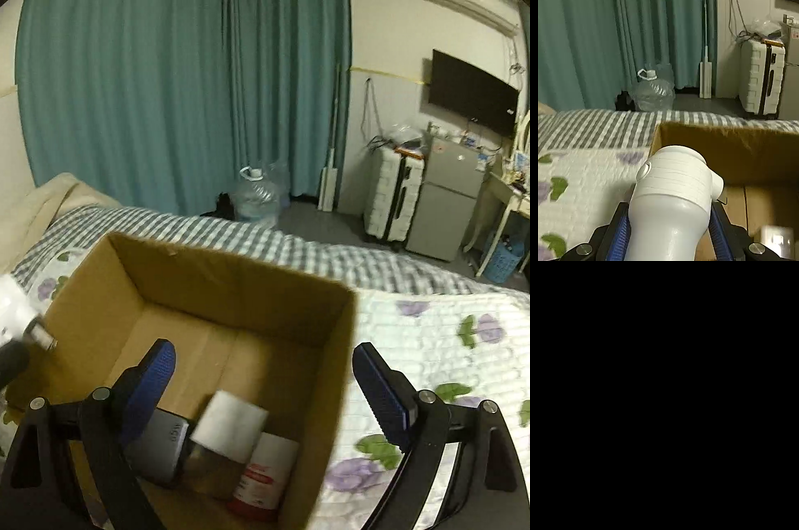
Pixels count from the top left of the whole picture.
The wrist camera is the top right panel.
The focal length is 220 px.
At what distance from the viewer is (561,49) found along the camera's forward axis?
3.898ft

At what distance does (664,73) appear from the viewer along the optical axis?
1.924 m

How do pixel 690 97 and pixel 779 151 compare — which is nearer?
pixel 779 151

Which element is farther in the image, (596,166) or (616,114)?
(616,114)

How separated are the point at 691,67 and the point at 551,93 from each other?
135.8 cm

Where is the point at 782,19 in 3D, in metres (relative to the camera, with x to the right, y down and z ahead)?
(0.998, -1.017, 1.564)

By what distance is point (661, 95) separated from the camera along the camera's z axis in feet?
4.968

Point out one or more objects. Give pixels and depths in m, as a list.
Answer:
- open cardboard box (734, 141): 0.244 m
- white plastic bottle (663, 240): 0.087 m

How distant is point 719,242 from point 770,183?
0.805 feet

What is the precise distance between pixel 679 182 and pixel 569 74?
4.677ft

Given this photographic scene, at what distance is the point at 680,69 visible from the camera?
6.856ft

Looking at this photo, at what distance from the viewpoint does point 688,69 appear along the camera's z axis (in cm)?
210.9

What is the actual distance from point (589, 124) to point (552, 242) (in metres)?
0.269

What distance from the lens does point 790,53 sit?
54.14 inches

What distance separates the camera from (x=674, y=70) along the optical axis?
212.3cm

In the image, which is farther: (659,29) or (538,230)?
(659,29)

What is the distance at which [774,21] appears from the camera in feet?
5.136

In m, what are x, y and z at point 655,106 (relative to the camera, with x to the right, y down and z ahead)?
(-0.094, -0.169, 1.538)
